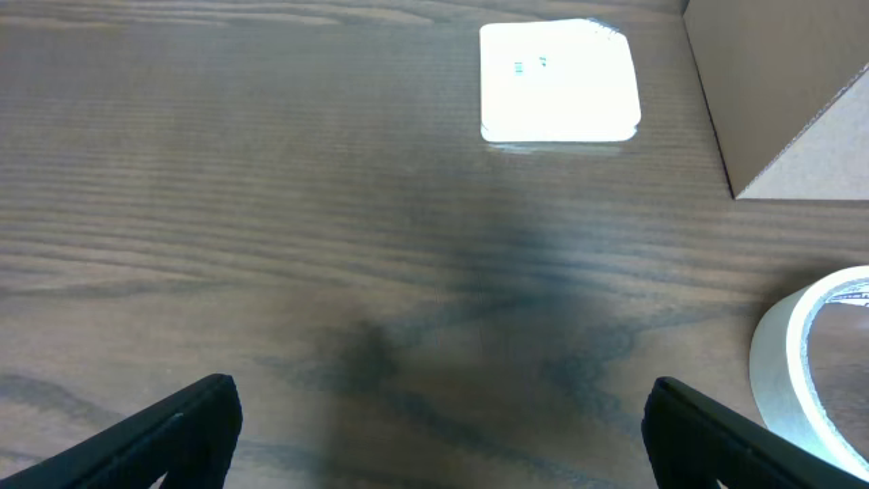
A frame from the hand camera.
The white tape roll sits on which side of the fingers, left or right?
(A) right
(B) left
(A) right
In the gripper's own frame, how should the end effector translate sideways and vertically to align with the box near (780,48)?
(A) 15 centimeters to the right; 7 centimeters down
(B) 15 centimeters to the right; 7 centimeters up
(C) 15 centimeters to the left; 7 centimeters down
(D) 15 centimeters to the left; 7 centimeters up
(B) 15 centimeters to the right; 7 centimeters up
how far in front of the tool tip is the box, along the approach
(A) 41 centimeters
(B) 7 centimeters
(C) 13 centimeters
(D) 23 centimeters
(C) 13 centimeters
